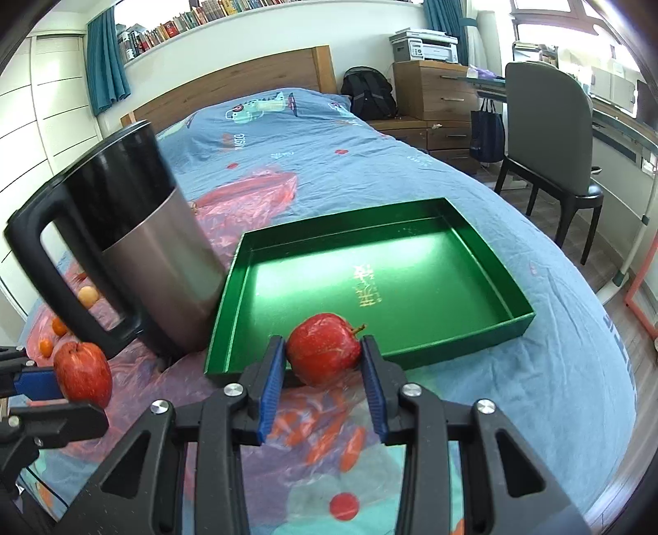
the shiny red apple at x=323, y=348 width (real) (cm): 3.3
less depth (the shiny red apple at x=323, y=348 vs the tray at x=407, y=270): shiny red apple
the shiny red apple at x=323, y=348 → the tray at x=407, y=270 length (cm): 20.0
